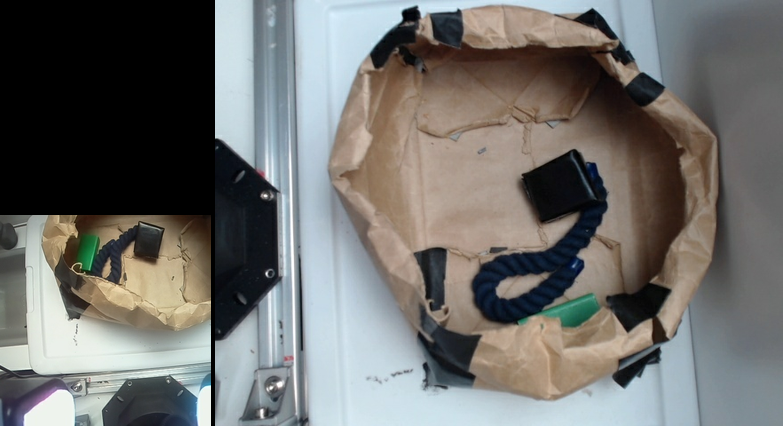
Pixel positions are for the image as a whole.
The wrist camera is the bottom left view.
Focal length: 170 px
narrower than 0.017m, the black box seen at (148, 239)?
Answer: no
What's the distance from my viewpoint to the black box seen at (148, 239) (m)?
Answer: 0.27m
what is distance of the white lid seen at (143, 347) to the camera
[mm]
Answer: 281mm
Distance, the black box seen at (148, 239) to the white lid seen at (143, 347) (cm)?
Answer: 17cm
